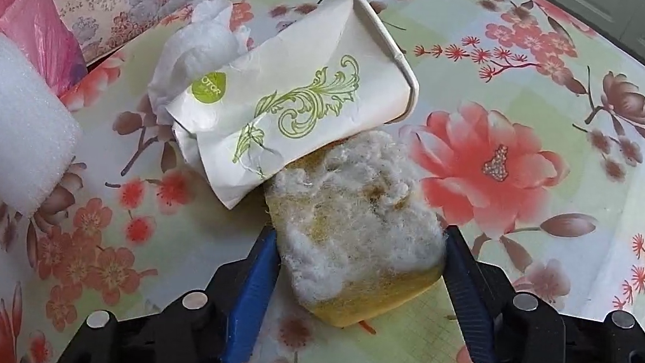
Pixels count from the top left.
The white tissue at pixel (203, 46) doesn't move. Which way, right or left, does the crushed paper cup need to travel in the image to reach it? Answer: Left
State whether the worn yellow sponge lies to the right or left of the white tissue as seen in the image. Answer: Right
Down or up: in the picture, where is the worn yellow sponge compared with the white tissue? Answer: Down
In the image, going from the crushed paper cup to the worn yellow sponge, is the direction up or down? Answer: Down
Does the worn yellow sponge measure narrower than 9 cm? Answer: Yes
